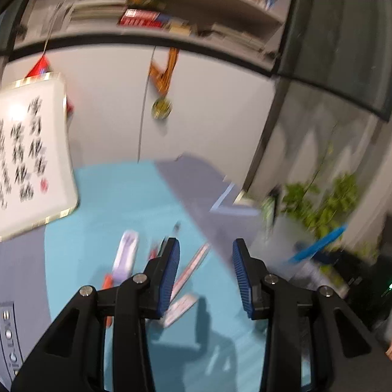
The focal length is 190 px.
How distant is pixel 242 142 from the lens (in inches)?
30.25

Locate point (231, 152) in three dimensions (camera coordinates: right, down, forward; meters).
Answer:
(0.154, -0.190, 0.781)

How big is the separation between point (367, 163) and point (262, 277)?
29.19 inches

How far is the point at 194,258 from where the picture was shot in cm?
24.5

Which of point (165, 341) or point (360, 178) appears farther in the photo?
point (360, 178)

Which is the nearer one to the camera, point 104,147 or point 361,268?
point 361,268

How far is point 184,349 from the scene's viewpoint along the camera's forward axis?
5.74 inches

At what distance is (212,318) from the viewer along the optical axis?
7.18 inches

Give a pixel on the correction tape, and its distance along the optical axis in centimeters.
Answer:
(126, 256), 21.5 centimeters

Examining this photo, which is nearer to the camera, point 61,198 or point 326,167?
point 61,198

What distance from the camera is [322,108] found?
1.793 ft

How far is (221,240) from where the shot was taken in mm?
291

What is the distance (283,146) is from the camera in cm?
79.1

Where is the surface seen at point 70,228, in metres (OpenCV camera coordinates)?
(-0.198, 0.051, 0.240)

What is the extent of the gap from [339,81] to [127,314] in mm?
783

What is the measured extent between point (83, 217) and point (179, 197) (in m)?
0.184

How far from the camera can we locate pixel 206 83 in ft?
1.794

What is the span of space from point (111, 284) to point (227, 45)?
0.856 m
